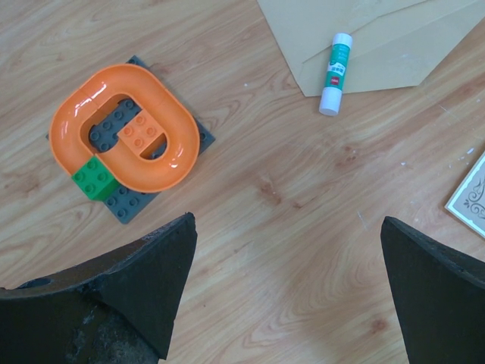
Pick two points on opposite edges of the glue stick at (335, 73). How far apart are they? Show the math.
Real span ≈ 8.5 cm
Edge pixels: (327, 115), (344, 34)
Span in the image = √((344 − 327)² + (115 − 34)²) = 83 px
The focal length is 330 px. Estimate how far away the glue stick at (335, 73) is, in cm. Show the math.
Distance from the camera = focal length × real span ÷ span in the image = 330 × 8.5 ÷ 83 = 33.8 cm
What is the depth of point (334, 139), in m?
0.340
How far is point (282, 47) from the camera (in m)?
0.351
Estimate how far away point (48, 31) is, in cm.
36.4
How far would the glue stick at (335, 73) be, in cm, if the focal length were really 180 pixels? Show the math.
Distance from the camera = focal length × real span ÷ span in the image = 180 × 8.5 ÷ 83 = 18.4 cm
